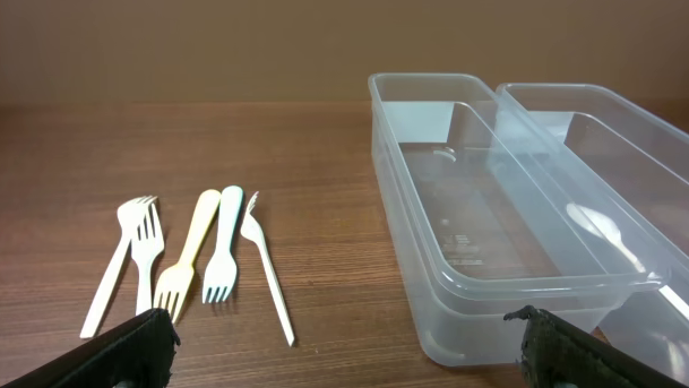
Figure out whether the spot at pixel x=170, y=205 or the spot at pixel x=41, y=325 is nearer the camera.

the spot at pixel x=41, y=325

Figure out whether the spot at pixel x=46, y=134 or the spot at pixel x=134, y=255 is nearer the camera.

the spot at pixel x=134, y=255

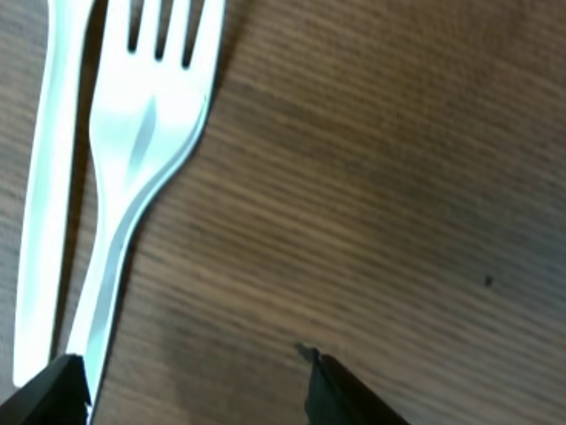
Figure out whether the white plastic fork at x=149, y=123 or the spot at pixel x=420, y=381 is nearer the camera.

the white plastic fork at x=149, y=123

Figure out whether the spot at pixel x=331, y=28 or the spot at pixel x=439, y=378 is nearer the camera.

the spot at pixel x=331, y=28

